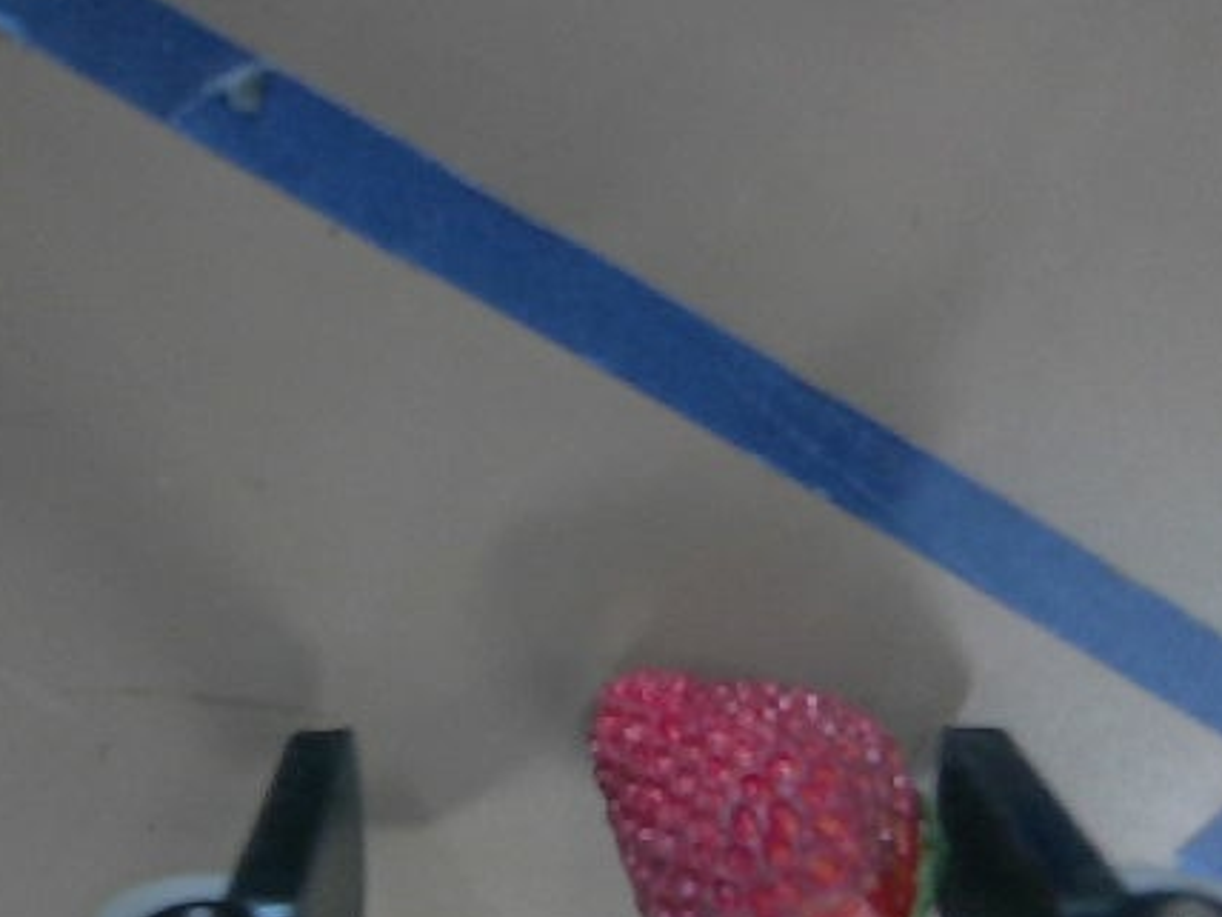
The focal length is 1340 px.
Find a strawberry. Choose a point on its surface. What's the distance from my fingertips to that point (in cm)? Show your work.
Where the fingertips would meet: at (646, 798), depth ≈ 15.9 cm
Strawberry: at (766, 807), depth ≈ 12.7 cm
Forward = object depth − fingertip depth = 12.7 − 15.9 = -3.2 cm
Right of the fingertips ≈ 0.9 cm
Down from the fingertips ≈ -0.7 cm
Total distance = √(forward² + right² + down²) = √((-3.2)² + 0.9² + (-0.7)²) = 3.4 cm
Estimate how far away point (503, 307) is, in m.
0.127
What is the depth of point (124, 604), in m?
0.144
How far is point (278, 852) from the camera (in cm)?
12.3
